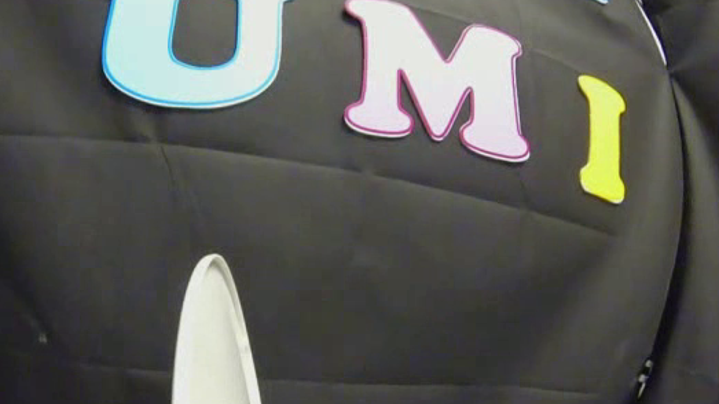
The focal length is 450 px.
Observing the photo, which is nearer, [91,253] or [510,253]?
[91,253]

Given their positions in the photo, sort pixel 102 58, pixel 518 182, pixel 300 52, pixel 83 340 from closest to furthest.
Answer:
pixel 83 340 < pixel 102 58 < pixel 300 52 < pixel 518 182

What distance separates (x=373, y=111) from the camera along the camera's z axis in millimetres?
727

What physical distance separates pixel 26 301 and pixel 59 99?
14.26 inches

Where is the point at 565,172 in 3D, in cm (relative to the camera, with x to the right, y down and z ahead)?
(42.3, -8.9, 85.1)

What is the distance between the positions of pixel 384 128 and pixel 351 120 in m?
0.06

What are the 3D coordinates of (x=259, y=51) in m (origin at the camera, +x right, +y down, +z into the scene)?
(-0.140, -0.282, 0.680)

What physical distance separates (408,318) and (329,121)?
37.2 cm

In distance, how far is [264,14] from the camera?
0.70 meters

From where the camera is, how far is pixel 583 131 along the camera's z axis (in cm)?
88.7

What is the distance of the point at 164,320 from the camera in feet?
1.87

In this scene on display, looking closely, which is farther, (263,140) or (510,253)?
(510,253)

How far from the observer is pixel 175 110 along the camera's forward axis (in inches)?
24.45

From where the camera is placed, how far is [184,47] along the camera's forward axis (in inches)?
25.28

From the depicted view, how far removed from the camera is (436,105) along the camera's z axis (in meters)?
0.77

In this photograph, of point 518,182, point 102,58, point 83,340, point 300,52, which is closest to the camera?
point 83,340

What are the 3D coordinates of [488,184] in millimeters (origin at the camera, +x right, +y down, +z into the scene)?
(230, -43, 781)

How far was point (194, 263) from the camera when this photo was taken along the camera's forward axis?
598mm

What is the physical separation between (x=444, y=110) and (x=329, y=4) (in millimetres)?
287

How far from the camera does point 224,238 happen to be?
0.62 metres

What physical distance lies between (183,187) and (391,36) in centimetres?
47.5

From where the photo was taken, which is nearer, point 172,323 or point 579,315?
point 172,323

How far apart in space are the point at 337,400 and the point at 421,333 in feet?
0.60
